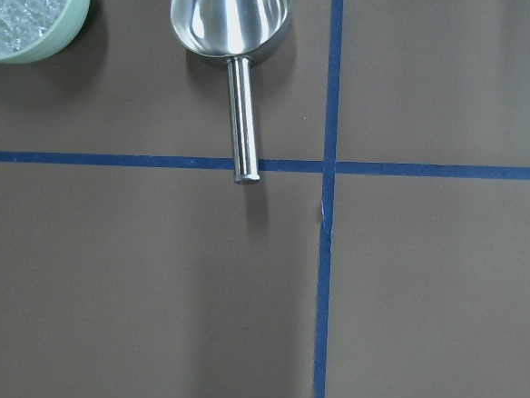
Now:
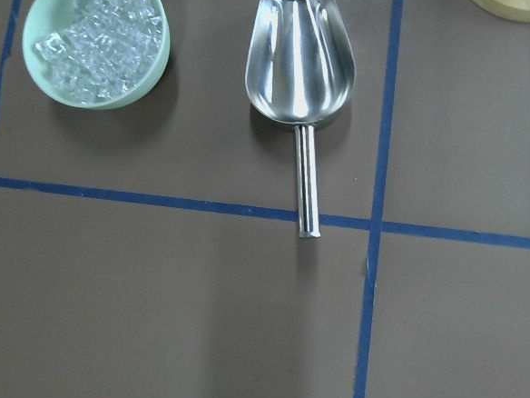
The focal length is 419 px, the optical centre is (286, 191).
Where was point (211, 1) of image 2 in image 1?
out of view
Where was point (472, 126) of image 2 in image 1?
[429, 48]
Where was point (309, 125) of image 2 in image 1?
[243, 58]
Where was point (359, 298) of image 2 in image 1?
[316, 247]
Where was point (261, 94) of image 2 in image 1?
[190, 29]
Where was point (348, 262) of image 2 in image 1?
[301, 209]
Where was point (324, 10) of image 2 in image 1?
out of view
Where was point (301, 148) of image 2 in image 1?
[235, 84]
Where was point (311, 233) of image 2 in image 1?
[248, 175]
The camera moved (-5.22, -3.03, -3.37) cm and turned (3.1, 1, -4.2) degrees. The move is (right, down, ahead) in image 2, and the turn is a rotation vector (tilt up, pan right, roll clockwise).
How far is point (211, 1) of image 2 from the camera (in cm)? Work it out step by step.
Match in image 1: out of view, so can't triangulate
Depth ≈ 42.7 cm
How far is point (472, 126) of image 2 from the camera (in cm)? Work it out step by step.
Match in image 1: (429, 48)
Lens distortion: small
Without the rotation = (429, 48) rotated by (-3.1, -1, 4.2) degrees = (428, 84)
Parallax in x = 428 - 472 = -44 px
Pixels from centre = 428 - 286 = 142 px
Depth = (focal length · move right - pixels from centre · move ahead) / parallax = (419 · (-5.22) - 142 · (-3.37)) / (-44) = (-2187.18 - (-478.54)) / (-44) = -1708.64 / (-44) = 38.8 cm
